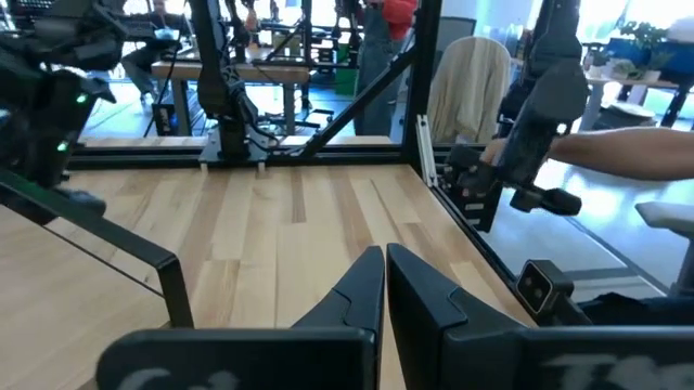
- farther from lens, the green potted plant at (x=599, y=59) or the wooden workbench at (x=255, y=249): green potted plant
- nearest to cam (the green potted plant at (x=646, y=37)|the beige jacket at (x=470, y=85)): beige jacket
